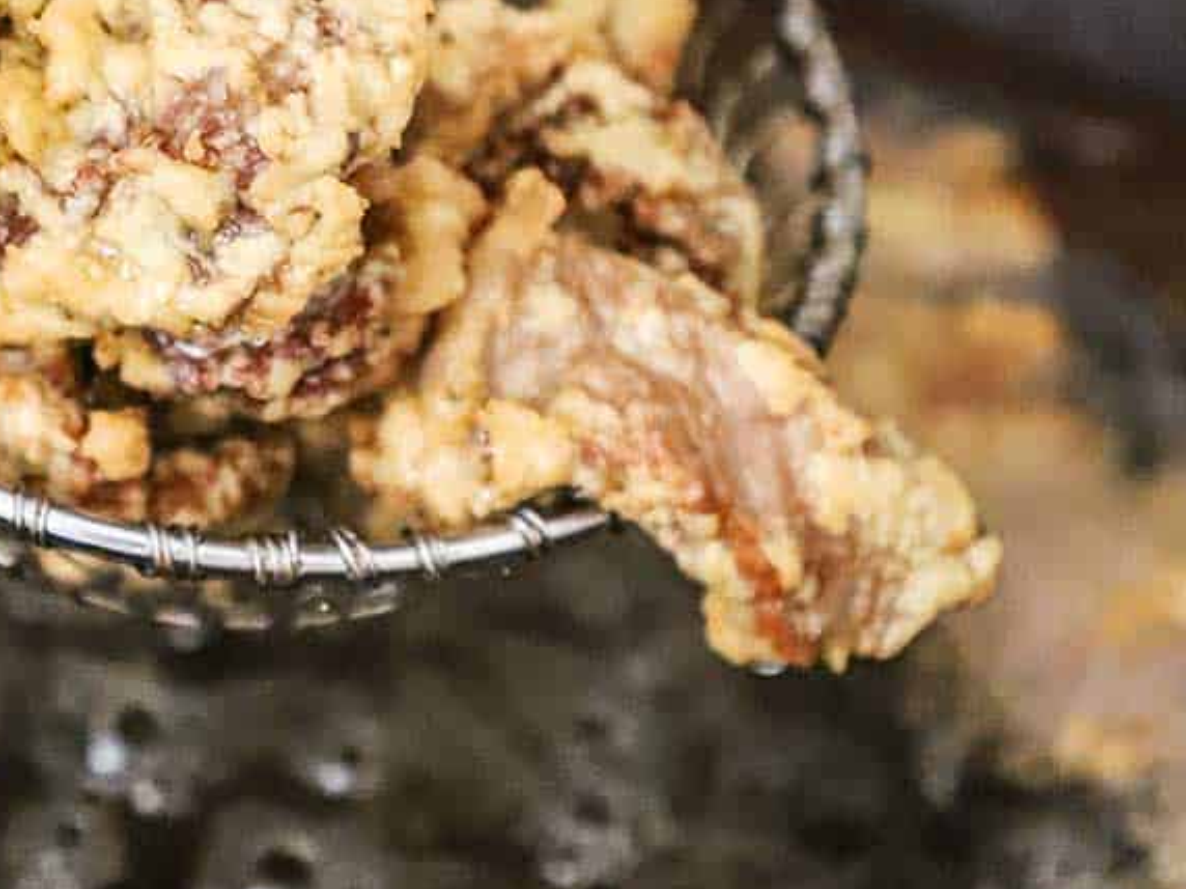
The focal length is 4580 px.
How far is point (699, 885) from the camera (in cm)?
55.0
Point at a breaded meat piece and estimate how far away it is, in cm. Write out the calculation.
Location: (679, 446)
Edges: (442, 326), (979, 595)
Apparent span = sqrt((979 - 442)**2 + (595 - 326)**2) = 601 px
Real span ~ 6.3 cm
Distance from the camera = focal length * real span / apparent span = 4580 * 6.3 / 601 = 48.0 cm
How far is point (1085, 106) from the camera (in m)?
0.647
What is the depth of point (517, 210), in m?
0.500
